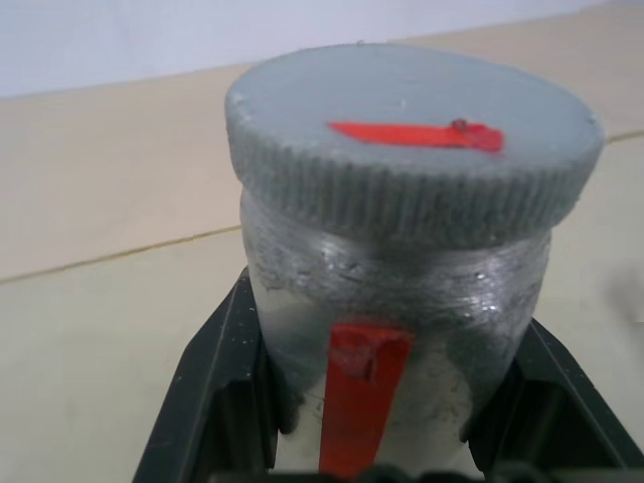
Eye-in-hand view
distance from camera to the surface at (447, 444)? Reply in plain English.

Seen from the camera, the surface at (447, 444) lies at a depth of 0.065 m.

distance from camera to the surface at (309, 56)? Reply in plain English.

Seen from the camera, the surface at (309, 56) lies at a depth of 0.066 m.

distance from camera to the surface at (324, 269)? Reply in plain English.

Seen from the camera, the surface at (324, 269) lies at a depth of 0.053 m.

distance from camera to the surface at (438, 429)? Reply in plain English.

Seen from the camera, the surface at (438, 429) lies at a depth of 0.062 m.

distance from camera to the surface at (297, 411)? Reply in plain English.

Seen from the camera, the surface at (297, 411) lies at a depth of 0.065 m.

